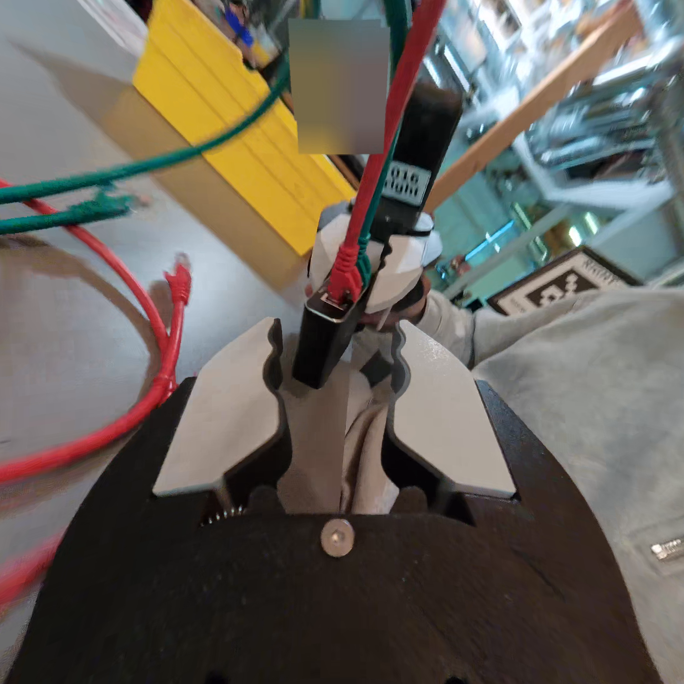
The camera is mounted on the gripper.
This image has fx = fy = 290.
The red plug located at (342, 277) or the spot at (233, 66): which one is nearer the camera?
Answer:
The red plug located at (342, 277).
Is the switch located at (325, 344) more in the foreground than the spot at (659, 56)?
Answer:
Yes.
please estimate depth for the spot at (658, 25)
Roughly is fine.
Answer:
1.7 metres.
How much deeper does the spot at (520, 165) sit in the image than the spot at (84, 134)? Roughly is fine.
Answer:
4.3 metres.
